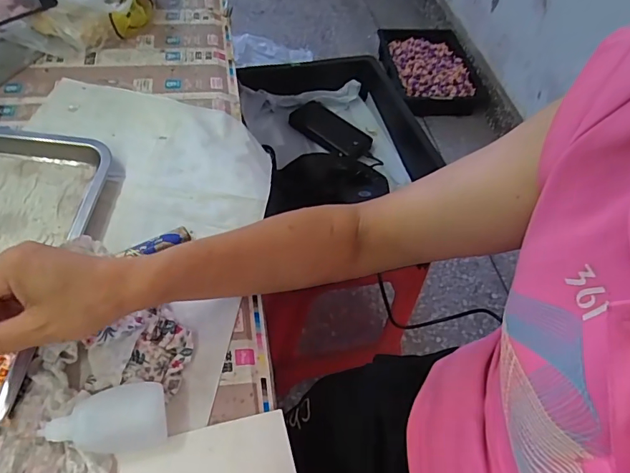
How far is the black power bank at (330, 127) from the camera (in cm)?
86.7
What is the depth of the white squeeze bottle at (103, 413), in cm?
33.4
